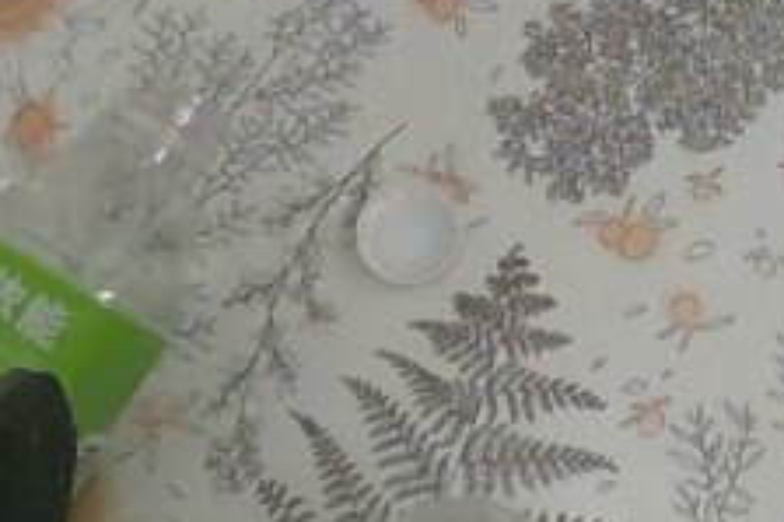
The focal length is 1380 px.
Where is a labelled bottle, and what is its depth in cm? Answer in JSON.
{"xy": [71, 289], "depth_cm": 36.5}
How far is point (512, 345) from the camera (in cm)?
40.3
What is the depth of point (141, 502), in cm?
40.5
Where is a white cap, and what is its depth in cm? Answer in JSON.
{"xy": [407, 225], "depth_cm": 41.0}
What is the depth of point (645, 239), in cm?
40.5
